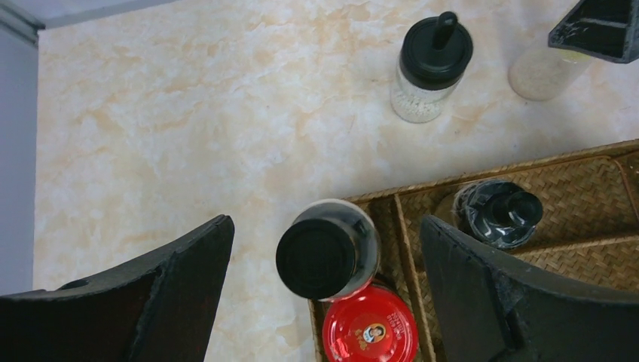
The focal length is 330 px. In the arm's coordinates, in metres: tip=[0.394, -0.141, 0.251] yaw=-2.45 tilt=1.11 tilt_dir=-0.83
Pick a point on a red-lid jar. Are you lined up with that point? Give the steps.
Red-lid jar: pixel (369, 331)
Going straight down, the gripper lands at: (324, 223)
Error right in the image ≈ 0.021 m
Error up in the image ≈ -0.064 m
Image right, in the arm's axes = (cos(yaw), sin(yaw)) = (cos(-2.45), sin(-2.45)) = (-0.770, -0.638)
Image up, in the arm's axes = (-sin(yaw), cos(yaw)) = (0.638, -0.770)
Move = error right × image right + error up × image up = 0.021 × (-0.770, -0.638) + (-0.064) × (0.638, -0.770) = (-0.057, 0.036) m
Goal = tip + move = (0.394, -0.141) + (-0.057, 0.036) = (0.337, -0.105) m
Distance to move = √((-0.057)² + 0.036²) = 0.067 m
Lined up (within 0.02 m)? 0.067 ≥ 0.02, so no
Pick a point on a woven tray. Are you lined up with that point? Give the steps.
Woven tray: pixel (582, 245)
Going straight down, the gripper lands at: (324, 223)
Error right in the image ≈ 0.215 m
Error up in the image ≈ -0.004 m
Image right, in the arm's axes = (cos(yaw), sin(yaw)) = (cos(-2.45), sin(-2.45)) = (-0.770, -0.638)
Image up, in the arm's axes = (-sin(yaw), cos(yaw)) = (0.638, -0.770)
Move = error right × image right + error up × image up = 0.215 × (-0.770, -0.638) + (-0.004) × (0.638, -0.770) = (-0.168, -0.134) m
Goal = tip + move = (0.394, -0.141) + (-0.168, -0.134) = (0.226, -0.275) m
Distance to move = √((-0.168)² + (-0.134)²) = 0.215 m
Lined up (within 0.02 m)? 0.215 ≥ 0.02, so no
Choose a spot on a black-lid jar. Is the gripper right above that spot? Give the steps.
Black-lid jar: pixel (435, 53)
Going straight down, the gripper lands at: (324, 223)
Error right in the image ≈ 0.087 m
Error up in the image ≈ 0.162 m
Image right, in the arm's axes = (cos(yaw), sin(yaw)) = (cos(-2.45), sin(-2.45)) = (-0.770, -0.638)
Image up, in the arm's axes = (-sin(yaw), cos(yaw)) = (0.638, -0.770)
Move = error right × image right + error up × image up = 0.087 × (-0.770, -0.638) + 0.162 × (0.638, -0.770) = (0.036, -0.180) m
Goal = tip + move = (0.394, -0.141) + (0.036, -0.180) = (0.430, -0.321) m
Distance to move = √(0.036² + (-0.180)²) = 0.184 m
Lined up (within 0.02 m)? 0.184 ≥ 0.02, so no
